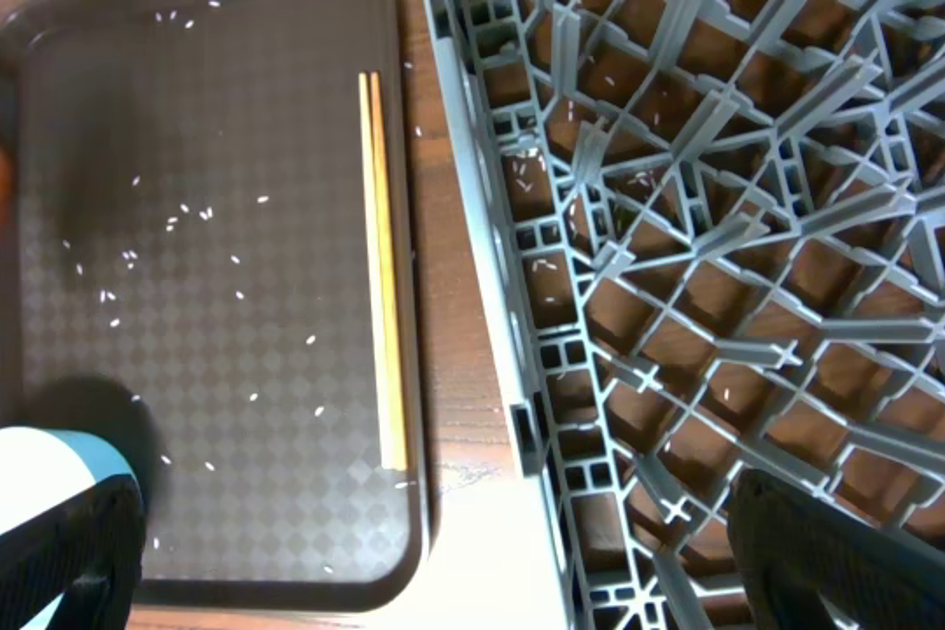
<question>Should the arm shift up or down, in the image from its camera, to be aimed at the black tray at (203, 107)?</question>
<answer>up</answer>
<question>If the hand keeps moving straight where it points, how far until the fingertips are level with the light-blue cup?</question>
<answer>roughly 194 millimeters</answer>
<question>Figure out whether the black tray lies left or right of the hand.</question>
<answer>left</answer>
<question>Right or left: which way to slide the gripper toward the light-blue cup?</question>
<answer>left</answer>
